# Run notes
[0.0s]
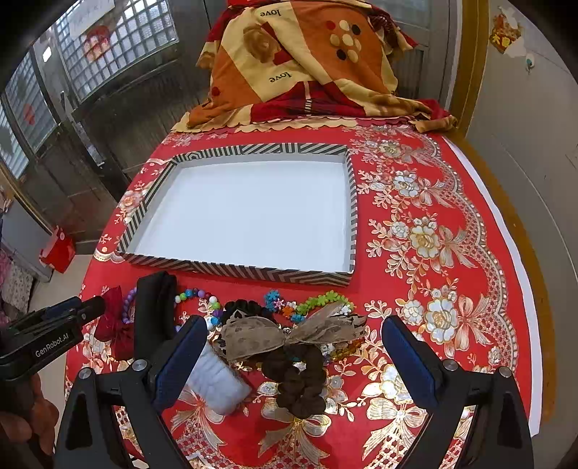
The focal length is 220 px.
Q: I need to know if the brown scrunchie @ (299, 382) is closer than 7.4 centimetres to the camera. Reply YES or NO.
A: NO
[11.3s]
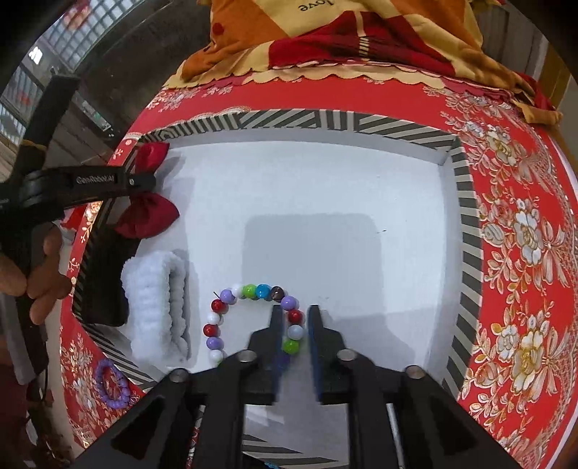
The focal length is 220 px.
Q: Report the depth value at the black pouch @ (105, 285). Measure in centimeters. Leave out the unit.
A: 15.2
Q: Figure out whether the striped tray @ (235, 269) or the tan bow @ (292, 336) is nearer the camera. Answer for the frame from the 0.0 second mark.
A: tan bow
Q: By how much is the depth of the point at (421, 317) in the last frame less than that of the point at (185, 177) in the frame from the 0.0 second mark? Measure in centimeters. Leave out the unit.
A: 25.5
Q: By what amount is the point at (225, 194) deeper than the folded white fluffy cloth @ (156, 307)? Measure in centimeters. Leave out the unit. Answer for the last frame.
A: 5.7
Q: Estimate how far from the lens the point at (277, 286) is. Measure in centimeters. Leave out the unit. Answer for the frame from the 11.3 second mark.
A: 13.7
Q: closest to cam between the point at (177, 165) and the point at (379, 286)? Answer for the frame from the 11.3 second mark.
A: point at (379, 286)
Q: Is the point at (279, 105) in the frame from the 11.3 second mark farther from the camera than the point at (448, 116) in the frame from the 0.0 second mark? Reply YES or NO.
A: NO
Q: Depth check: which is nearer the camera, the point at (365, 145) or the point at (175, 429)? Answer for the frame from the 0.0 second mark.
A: point at (175, 429)
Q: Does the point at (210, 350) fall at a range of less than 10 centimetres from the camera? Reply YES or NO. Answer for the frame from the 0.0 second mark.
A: NO
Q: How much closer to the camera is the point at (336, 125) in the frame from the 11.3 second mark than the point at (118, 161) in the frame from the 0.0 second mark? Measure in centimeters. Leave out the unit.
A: 71.1
